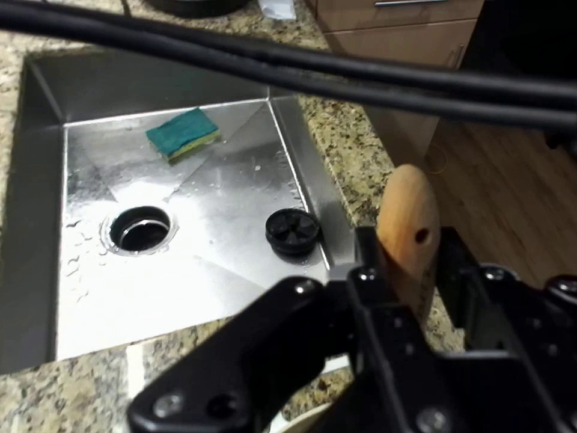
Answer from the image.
(1) If the arm must approach the handle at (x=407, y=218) from the side without crossing over the black drain stopper in the image, should it come from the right or left?
Solution: right
(2) Suppose the green sponge is dragged straight away from the black drain stopper. Which way does it move in the camera's view, left or right?
Solution: left
(3) If the handle and the green sponge swapped places, which way would the handle have to move across the image, left or right?
Solution: left
